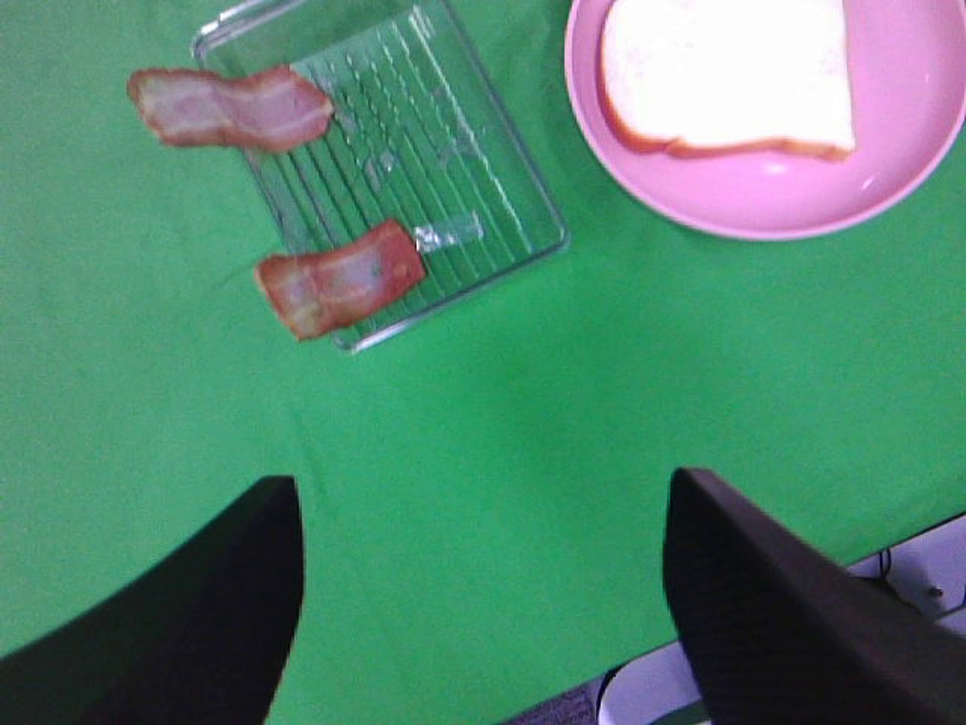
From the camera's view, which side of the strip at 273,112, right or left, is farther from the gripper? left
Is it false that the plate at 907,44 sits right of the photo's centre? no
For a narrow frame that holds only half the photo, left or right, which half should go in so the part of the plate at 907,44 is excluded? left
